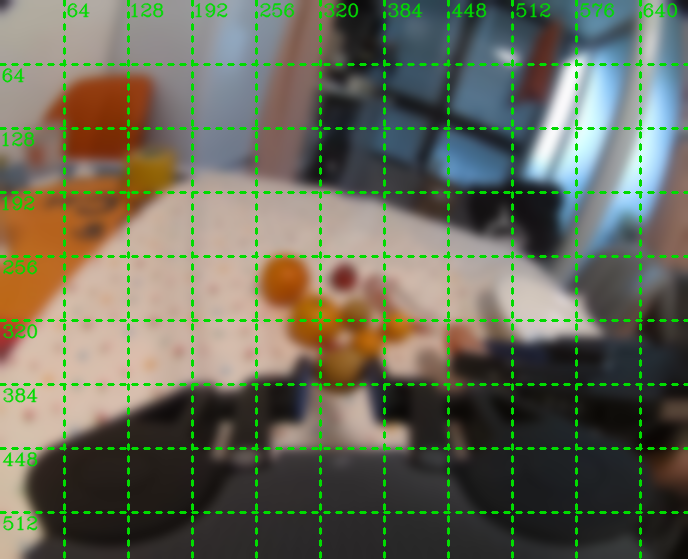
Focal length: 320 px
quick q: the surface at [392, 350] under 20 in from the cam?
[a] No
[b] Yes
b
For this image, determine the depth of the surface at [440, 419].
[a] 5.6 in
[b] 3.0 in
b
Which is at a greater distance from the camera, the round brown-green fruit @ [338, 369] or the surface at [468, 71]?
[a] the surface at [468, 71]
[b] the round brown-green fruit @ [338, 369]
a
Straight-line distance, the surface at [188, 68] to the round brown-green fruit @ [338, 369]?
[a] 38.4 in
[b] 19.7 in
a
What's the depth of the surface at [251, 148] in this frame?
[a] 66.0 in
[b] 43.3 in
b
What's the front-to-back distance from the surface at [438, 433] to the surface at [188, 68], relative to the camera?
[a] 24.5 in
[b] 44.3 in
a
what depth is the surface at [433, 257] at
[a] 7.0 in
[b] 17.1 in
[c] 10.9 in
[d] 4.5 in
b
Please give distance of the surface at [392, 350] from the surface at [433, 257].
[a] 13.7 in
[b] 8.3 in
b
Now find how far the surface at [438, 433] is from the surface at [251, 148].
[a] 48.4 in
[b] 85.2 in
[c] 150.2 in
a
